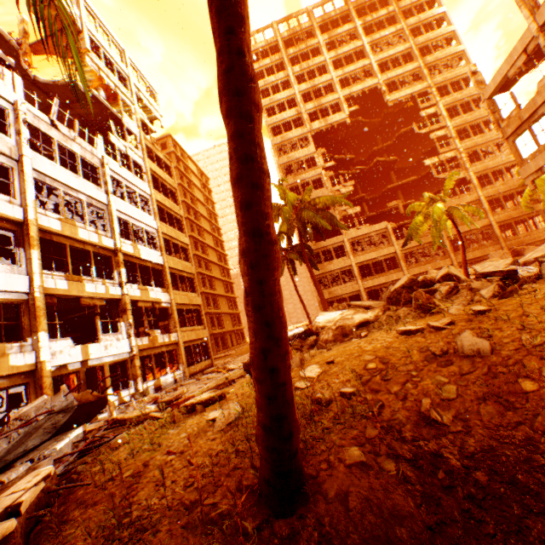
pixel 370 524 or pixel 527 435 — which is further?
pixel 527 435

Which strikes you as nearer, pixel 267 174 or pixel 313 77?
pixel 267 174

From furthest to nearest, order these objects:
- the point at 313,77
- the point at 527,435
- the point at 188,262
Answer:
the point at 313,77
the point at 188,262
the point at 527,435

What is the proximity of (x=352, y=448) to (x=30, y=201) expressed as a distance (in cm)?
1509

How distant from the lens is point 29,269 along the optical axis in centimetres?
1104

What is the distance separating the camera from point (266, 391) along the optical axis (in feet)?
8.68

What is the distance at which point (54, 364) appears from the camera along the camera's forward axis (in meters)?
10.9

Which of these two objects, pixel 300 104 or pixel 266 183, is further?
pixel 300 104

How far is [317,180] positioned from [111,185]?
2554 cm

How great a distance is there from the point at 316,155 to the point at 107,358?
31.3 m

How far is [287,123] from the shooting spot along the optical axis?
3709 centimetres

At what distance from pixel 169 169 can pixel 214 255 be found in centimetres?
2313

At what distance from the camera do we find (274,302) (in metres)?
2.62

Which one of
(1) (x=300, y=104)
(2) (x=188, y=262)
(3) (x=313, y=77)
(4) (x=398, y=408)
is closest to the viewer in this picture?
(4) (x=398, y=408)

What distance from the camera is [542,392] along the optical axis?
330cm

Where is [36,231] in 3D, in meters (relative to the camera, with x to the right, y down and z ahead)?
(-10.05, -1.76, 11.59)

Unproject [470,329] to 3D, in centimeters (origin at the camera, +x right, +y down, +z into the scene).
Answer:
(362, 105, 498)

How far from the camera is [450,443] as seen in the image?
3.23 metres

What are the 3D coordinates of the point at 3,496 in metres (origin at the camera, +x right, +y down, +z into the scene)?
(-3.38, 2.83, 3.43)

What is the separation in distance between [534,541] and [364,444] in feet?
5.02

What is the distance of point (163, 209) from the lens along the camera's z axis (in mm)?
23922

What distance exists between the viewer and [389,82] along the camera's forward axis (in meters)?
33.9

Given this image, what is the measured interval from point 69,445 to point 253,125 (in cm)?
639
